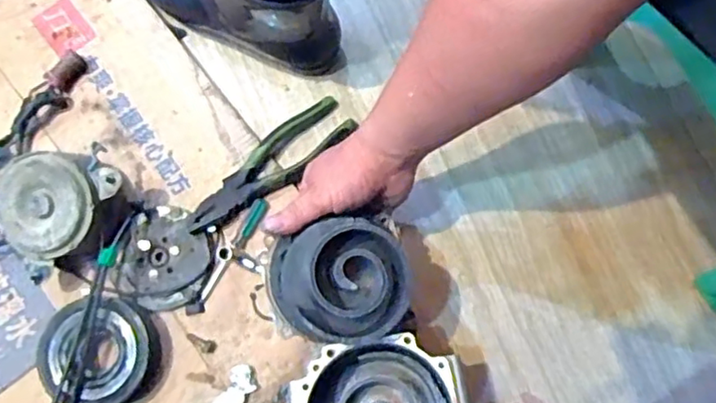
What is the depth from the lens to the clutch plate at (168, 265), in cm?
62.8
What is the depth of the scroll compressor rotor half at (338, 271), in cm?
51.1
